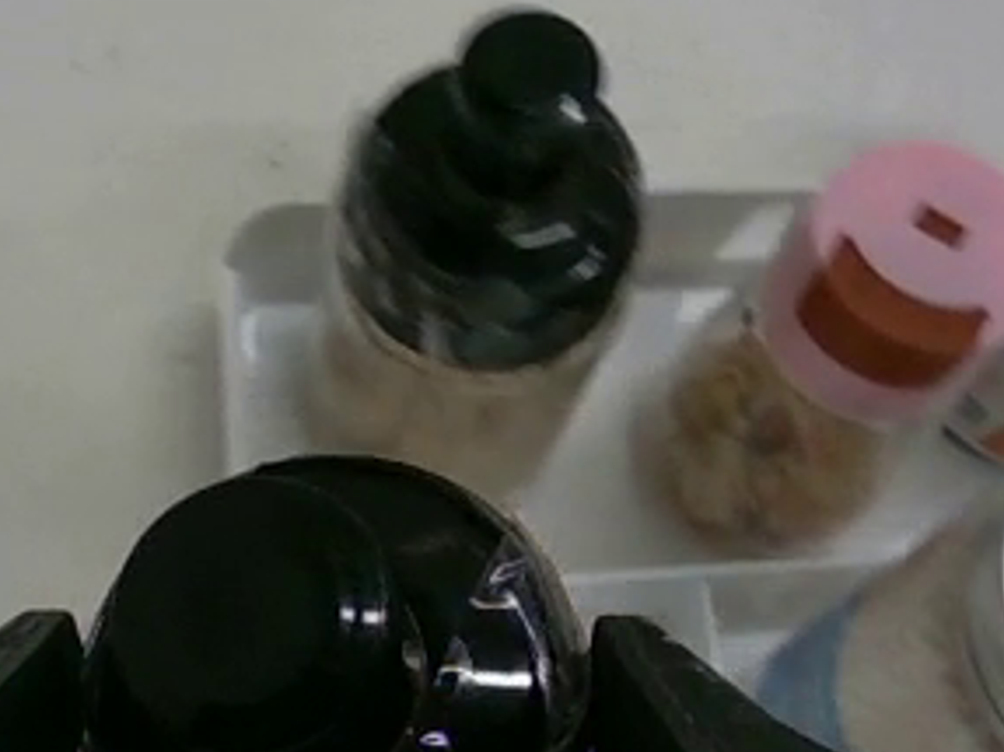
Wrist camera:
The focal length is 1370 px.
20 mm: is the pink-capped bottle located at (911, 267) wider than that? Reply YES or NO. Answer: YES.
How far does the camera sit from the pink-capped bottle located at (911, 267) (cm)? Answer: 25.4 cm.
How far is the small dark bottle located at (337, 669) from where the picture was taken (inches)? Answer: 4.7 in.
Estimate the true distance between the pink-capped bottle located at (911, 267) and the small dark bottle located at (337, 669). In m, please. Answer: 0.179 m.
